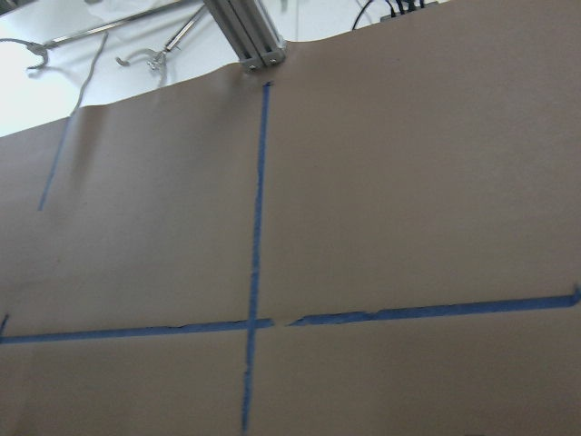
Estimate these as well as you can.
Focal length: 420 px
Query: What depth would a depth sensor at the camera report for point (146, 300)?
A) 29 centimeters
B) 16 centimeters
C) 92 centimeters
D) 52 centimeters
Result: D)
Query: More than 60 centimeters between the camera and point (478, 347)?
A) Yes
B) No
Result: B)
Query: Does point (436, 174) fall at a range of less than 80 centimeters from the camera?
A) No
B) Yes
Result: B)
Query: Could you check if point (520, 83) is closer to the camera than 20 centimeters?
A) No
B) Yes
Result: A)
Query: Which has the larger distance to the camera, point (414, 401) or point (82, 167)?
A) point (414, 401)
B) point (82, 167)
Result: B)
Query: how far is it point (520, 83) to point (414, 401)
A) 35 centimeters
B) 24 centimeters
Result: A)
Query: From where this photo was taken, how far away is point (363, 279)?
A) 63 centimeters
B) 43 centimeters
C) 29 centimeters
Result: B)
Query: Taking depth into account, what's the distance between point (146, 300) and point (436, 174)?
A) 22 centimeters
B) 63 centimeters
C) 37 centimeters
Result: C)
